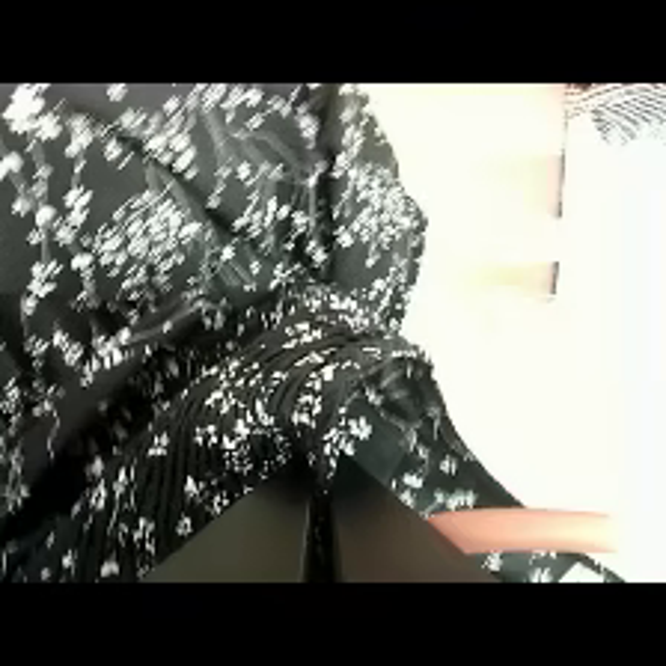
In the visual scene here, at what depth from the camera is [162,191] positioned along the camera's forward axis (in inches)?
11.25

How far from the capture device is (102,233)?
27.1 centimetres

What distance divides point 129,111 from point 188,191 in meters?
0.04

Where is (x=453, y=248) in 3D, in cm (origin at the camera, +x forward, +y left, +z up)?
(69.2, -13.8, 9.5)

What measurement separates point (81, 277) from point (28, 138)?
0.05m

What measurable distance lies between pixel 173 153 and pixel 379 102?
0.31m

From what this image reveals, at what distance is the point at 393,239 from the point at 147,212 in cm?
17.3

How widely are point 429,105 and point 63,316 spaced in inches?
17.84

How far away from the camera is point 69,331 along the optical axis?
0.28m

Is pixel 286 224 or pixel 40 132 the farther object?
pixel 286 224

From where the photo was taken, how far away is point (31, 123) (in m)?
0.24

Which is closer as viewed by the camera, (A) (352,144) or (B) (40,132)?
(B) (40,132)

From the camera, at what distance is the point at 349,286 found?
40.0cm

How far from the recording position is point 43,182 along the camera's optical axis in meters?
0.25

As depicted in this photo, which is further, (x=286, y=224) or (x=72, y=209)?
(x=286, y=224)

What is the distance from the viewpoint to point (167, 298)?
312mm

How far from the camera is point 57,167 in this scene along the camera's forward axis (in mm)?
251

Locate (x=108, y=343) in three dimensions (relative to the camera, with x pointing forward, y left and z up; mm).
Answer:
(298, 84, 1)

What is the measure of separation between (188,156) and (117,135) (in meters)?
0.04

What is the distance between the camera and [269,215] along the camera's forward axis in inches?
13.93

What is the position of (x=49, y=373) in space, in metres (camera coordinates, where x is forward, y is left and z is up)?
(0.284, 0.104, -0.011)
